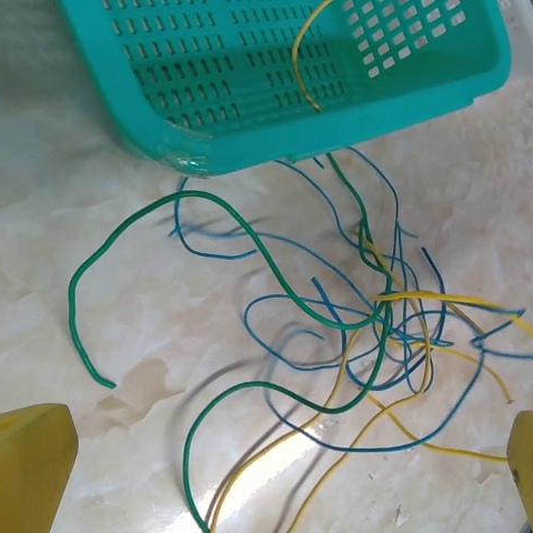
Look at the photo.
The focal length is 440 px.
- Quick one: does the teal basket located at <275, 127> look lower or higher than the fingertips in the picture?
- higher
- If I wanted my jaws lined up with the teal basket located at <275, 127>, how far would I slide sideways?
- left: 7 mm
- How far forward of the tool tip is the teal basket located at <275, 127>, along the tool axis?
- roughly 110 mm
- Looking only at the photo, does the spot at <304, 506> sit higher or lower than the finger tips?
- lower
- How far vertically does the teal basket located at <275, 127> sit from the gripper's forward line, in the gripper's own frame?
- up: 47 mm
